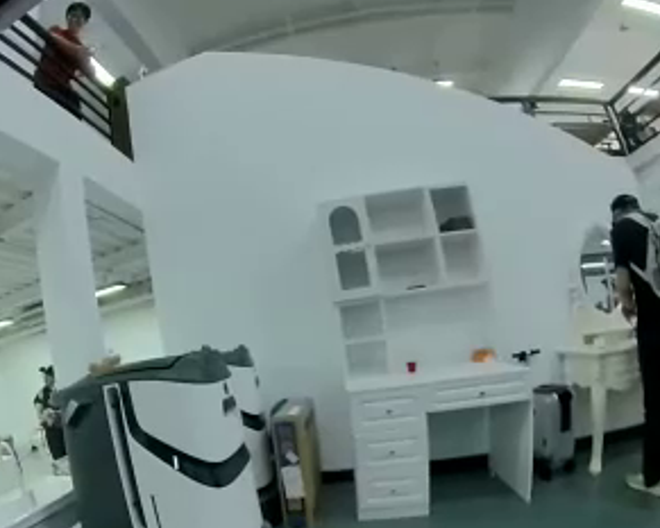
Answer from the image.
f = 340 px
Is the point at 78,80 less than 5 meters away from where the picture was taken? Yes
Is the point at 218,316 less than 1 meter away from where the picture was taken? No
Is the point at 141,379 less than 0.6 meters away from where the picture was taken? No
Is the point at 132,368 less than 2 meters away from where the picture was taken? Yes
Is the point at 119,508 less than 0.6 meters away from where the picture was taken? No
Is the point at 107,236 less than 2 meters away from where the picture was taken? No
Depth to the point at 495,477, please. 1.98 meters
